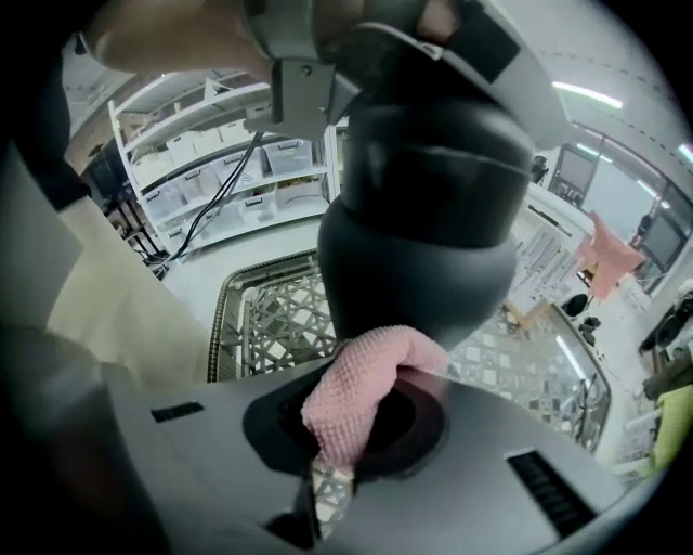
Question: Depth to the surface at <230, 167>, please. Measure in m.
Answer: around 1.051 metres

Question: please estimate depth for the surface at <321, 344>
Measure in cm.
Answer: around 21.0 centimetres

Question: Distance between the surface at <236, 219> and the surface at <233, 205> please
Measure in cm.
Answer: around 15.4 centimetres

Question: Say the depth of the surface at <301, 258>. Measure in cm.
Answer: around 31.4 centimetres

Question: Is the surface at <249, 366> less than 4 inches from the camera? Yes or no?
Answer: no

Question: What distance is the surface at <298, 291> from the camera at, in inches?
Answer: around 10.8 inches

